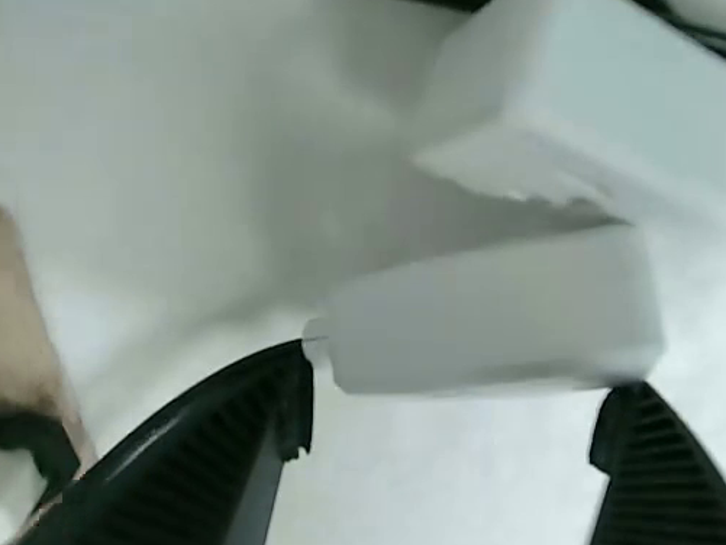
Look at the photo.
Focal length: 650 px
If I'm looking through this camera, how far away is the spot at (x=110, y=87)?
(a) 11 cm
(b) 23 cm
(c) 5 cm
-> a
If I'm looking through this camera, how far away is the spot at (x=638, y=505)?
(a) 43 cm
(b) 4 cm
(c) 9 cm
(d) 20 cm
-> c
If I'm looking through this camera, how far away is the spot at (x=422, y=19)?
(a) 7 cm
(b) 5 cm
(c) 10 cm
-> c
